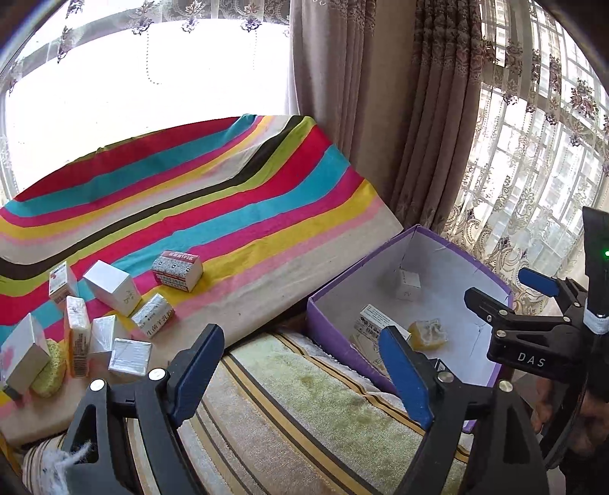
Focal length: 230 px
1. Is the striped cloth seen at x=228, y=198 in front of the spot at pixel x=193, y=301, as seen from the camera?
No.
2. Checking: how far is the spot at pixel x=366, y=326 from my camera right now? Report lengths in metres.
Roughly 0.284 metres.
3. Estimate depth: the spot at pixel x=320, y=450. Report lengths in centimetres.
Roughly 11.1 centimetres.
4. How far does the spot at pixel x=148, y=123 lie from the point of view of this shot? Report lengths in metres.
Roughly 0.474 metres.
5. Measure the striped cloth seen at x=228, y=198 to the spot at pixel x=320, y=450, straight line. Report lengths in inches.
Roughly 17.5 inches.
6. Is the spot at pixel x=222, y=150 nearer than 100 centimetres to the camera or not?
Yes.
